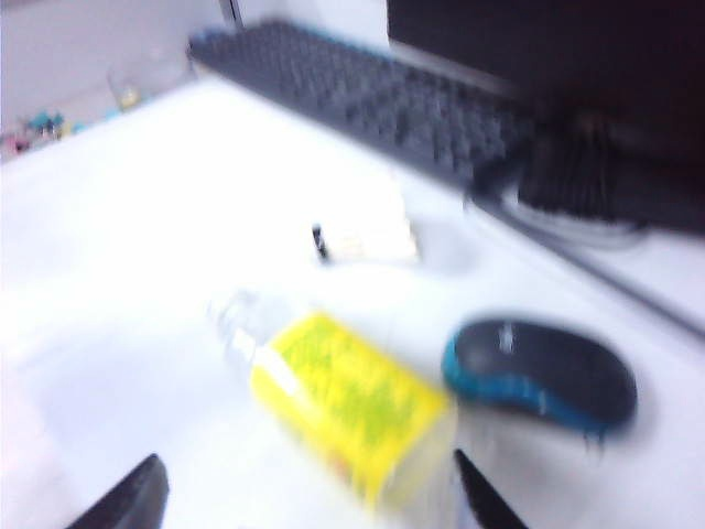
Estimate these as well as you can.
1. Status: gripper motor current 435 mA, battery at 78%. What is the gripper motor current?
The gripper motor current is 435 mA.
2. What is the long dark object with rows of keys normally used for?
Typing on a computer
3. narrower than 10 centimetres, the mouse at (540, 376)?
Yes.
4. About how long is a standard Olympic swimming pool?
50 metres
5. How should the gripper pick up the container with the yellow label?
Grip it gently around the middle of its body so it doesn't get crushed or roll away.
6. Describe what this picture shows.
A blurry view of a white desk with a yellow-labelled clear container lying on its side, a dark computer mouse with blue-green edging, a small whitish object and a black keyboard, with the dark tips of a gripper at the bottom.
